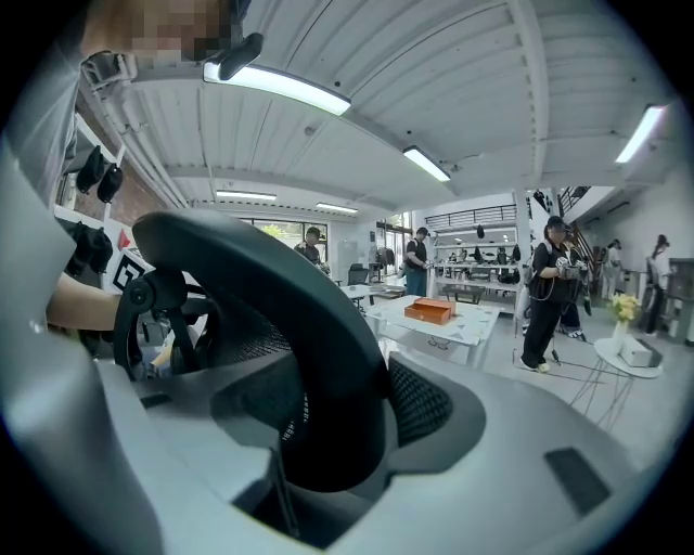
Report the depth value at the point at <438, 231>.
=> 3.8 metres
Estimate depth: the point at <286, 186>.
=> 3.0 metres
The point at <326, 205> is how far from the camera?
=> 3.8 metres
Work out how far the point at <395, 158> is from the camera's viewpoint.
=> 2.4 metres
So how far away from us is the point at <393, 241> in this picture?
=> 6.8 metres
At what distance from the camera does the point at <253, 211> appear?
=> 4.2 metres
